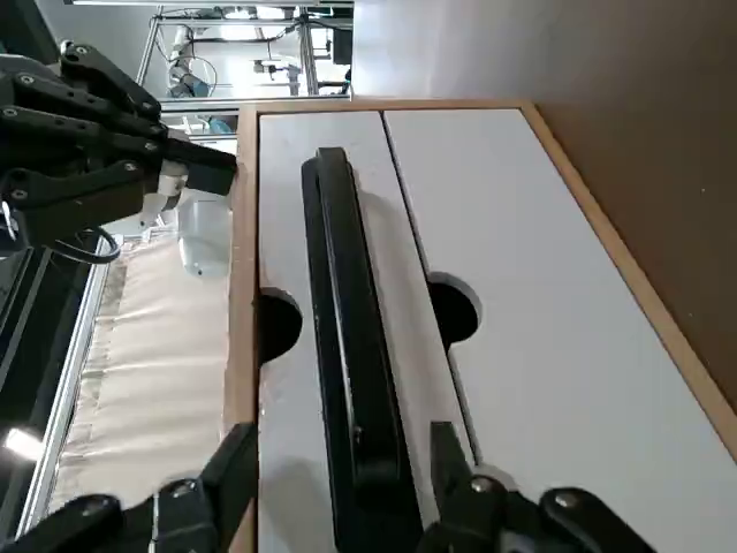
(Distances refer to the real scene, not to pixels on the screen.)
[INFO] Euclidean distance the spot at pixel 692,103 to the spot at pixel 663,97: 17 mm
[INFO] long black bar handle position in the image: 346,347
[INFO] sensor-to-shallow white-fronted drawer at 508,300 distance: 212 mm
